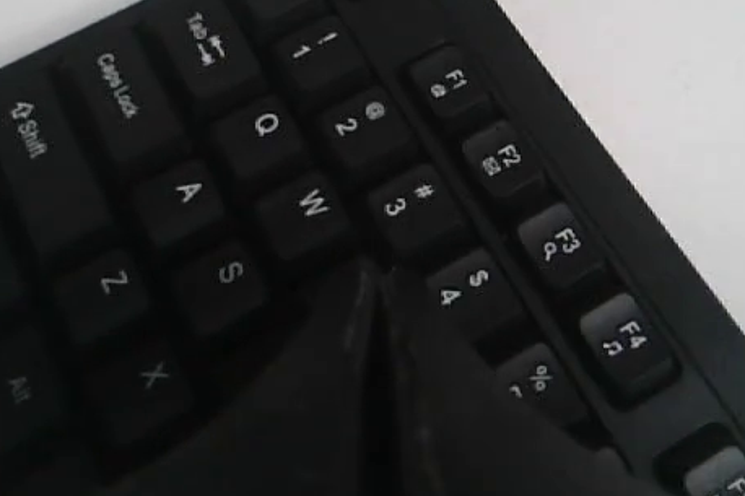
Question: Could you estimate how far the keyboard at x=90, y=234 is from the fingertips of the gripper (cm)?
Answer: About 6.4 cm

